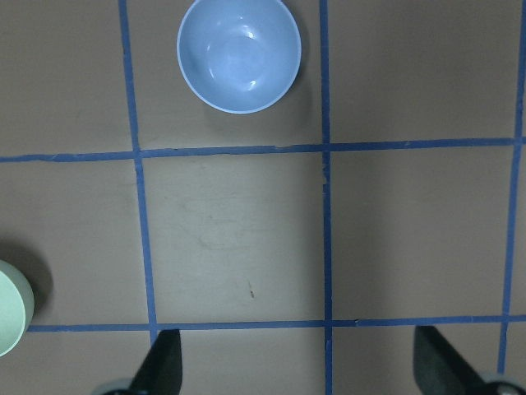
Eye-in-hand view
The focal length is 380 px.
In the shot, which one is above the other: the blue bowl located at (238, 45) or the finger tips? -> the blue bowl located at (238, 45)
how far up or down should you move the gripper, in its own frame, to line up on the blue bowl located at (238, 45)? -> 0.205 m up
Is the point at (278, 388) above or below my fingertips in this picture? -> below
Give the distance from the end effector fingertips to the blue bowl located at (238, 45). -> 0.381 m
